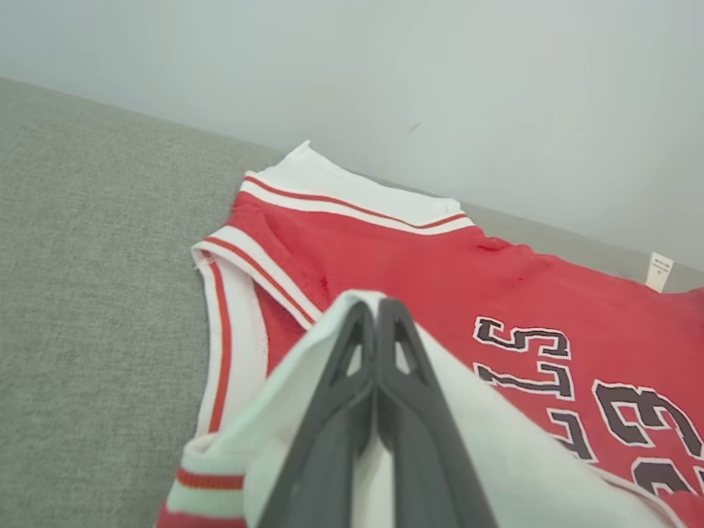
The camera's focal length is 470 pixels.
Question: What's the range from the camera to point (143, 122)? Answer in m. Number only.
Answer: 0.328

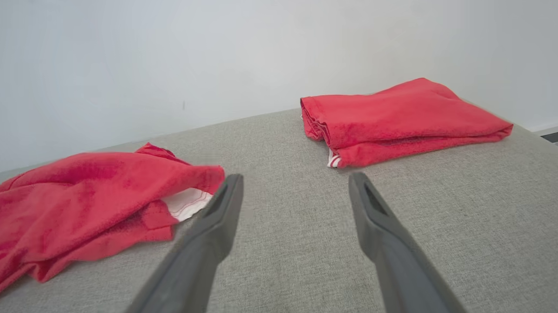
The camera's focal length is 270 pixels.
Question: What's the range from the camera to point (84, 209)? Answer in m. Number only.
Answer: 0.243

